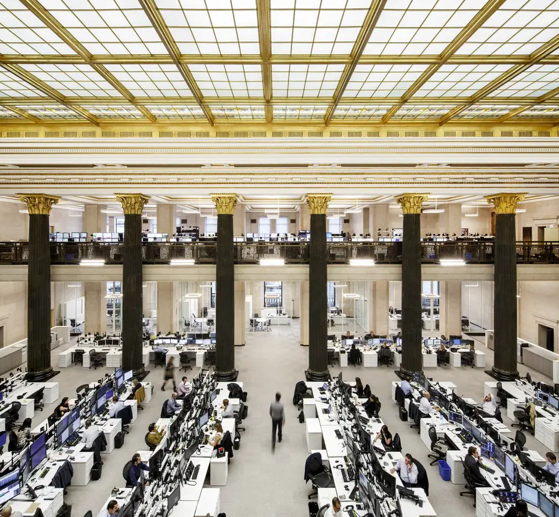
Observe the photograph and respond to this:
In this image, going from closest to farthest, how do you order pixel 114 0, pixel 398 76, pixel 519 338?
pixel 114 0 < pixel 398 76 < pixel 519 338

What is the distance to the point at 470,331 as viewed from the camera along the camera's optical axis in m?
24.9

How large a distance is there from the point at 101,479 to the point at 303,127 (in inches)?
410

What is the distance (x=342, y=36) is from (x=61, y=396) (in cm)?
1496

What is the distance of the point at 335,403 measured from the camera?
36.5 ft

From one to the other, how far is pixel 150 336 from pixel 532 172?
734 inches

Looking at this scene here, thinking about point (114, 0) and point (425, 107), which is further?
point (425, 107)

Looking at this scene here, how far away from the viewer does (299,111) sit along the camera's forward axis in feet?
31.2

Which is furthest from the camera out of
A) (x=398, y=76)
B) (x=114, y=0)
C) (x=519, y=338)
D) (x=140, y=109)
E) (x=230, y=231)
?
(x=519, y=338)

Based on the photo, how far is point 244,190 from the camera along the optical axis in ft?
46.0

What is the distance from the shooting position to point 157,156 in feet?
34.9

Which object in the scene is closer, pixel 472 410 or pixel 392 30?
pixel 392 30

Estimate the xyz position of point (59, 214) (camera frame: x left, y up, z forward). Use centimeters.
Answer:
(1376, 273, 2261)

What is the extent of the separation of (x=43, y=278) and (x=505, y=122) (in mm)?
16956

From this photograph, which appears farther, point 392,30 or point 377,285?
point 377,285

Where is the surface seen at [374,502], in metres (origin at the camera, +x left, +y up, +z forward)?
(-1.56, -4.00, 6.05)

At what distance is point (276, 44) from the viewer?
6.16 m

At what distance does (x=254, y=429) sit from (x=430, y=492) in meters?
5.04

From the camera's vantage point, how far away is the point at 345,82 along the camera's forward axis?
7.60 metres

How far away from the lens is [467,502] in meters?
8.03

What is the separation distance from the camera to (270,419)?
38.9 ft

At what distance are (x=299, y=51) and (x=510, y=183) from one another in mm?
11339

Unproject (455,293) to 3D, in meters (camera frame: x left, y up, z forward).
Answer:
(-9.86, -1.93, 20.71)
